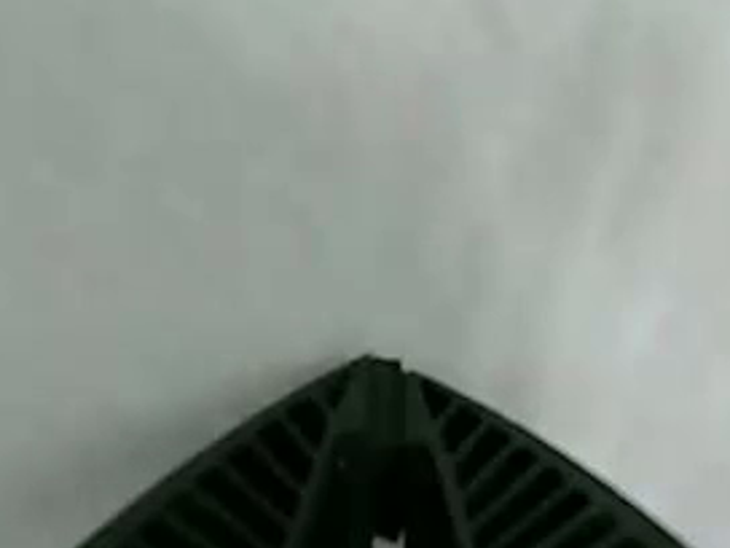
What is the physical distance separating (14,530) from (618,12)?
8.3cm

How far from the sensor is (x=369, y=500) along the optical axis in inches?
4.46

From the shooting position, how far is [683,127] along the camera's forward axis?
118mm

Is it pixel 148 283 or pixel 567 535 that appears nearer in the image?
pixel 567 535

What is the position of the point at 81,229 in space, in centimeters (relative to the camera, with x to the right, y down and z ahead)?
(-2.9, -0.5, 12.9)

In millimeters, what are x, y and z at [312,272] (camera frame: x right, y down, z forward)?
(-5, 0, 125)

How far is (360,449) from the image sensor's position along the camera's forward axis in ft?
0.363

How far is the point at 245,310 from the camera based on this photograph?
0.127m

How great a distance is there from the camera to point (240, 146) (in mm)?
125

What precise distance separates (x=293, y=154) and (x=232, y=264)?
1.3 cm

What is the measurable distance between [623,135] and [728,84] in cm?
1.1

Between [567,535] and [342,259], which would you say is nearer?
[567,535]

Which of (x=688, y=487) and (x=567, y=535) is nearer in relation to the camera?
(x=567, y=535)

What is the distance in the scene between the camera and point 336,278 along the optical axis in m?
0.125

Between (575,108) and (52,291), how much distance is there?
57mm

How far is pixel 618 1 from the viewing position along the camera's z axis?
118 millimetres

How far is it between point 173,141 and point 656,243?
0.165ft

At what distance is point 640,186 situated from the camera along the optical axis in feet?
0.392

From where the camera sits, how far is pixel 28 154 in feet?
0.423

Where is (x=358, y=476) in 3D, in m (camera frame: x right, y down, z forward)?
(-0.001, 0.018, 0.111)

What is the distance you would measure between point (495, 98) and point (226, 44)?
2.8 centimetres
